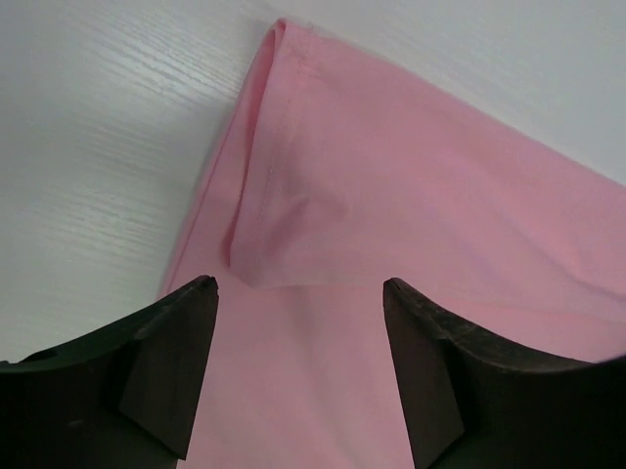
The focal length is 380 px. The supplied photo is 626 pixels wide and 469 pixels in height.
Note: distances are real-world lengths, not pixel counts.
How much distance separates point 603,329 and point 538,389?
1.152 ft

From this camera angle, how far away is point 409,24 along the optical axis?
0.207 metres

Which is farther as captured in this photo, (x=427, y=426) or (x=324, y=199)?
(x=324, y=199)

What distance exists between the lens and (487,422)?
60 mm

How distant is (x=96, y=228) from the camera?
0.639 ft

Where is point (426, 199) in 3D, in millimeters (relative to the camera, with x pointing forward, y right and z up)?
(239, 69, 25)

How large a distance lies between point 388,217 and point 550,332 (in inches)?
7.08

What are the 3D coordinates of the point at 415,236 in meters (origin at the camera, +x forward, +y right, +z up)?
(0.245, 0.063, 0.002)

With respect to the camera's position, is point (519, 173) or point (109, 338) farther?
point (519, 173)

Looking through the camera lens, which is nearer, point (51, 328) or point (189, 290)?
point (189, 290)

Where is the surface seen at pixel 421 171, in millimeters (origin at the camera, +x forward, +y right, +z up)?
(233, 64, 42)

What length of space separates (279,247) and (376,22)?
0.133 m

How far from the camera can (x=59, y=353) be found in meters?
0.075

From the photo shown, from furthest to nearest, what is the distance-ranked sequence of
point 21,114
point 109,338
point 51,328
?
point 51,328 → point 21,114 → point 109,338

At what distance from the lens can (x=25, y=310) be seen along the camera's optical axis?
19.7cm

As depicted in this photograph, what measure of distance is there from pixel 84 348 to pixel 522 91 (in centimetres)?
26.4

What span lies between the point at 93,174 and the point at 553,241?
29.9 cm

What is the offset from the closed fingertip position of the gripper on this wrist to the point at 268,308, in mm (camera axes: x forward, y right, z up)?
(83, -23, -25)

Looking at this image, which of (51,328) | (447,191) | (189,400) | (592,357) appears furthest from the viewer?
(592,357)

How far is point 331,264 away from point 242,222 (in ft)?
0.197

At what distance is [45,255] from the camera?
192 mm

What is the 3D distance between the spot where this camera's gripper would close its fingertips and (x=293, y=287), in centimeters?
8.4

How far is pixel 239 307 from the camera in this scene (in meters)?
0.227

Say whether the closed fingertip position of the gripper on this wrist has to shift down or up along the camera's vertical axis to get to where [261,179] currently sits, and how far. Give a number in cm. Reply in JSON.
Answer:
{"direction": "up", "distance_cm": 4.9}

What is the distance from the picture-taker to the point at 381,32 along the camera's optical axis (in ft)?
0.671

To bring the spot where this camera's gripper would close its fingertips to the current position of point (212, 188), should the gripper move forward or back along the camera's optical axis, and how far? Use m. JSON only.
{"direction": "forward", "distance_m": 0.055}

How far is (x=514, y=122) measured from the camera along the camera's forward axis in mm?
241
